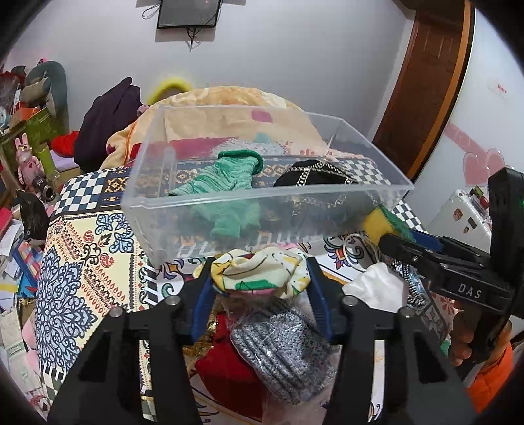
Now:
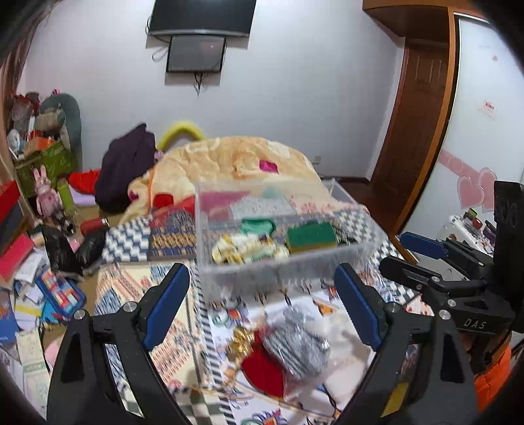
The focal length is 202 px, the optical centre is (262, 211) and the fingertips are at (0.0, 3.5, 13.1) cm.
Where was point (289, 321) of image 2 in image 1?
[277, 304]
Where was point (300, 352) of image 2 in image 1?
[292, 356]
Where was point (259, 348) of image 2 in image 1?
[225, 344]
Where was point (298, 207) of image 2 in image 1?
[294, 152]
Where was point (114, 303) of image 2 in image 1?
[53, 266]
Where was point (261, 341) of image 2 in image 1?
[227, 333]
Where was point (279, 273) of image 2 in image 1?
[263, 220]
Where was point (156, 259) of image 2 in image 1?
[106, 206]
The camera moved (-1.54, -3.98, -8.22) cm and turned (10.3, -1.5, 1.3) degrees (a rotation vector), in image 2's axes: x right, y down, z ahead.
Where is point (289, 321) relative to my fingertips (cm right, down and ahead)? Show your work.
Same point in image 1: (277, 304)
Lens distortion: too large to triangulate
Depth: about 18.3 cm
Right of the camera: about 2.8 cm
Down from the camera: about 11.4 cm
From the fingertips = (right, down, depth) - fingertips = (2.8, 11.4, 18.3) - (0.0, 3.5, 13.1) = (2.8, 7.9, 5.2) cm
Between the fingers? no
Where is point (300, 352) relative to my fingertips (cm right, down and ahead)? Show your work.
Same point in image 1: (292, 356)
Lens distortion: too large to triangulate
Depth: about 15.6 cm
Right of the camera: about 3.6 cm
Down from the camera: about 13.6 cm
From the fingertips = (right, down, depth) - fingertips = (3.6, 13.6, 15.6) - (0.0, 3.5, 13.1) = (3.6, 10.1, 2.5) cm
Between the fingers? no
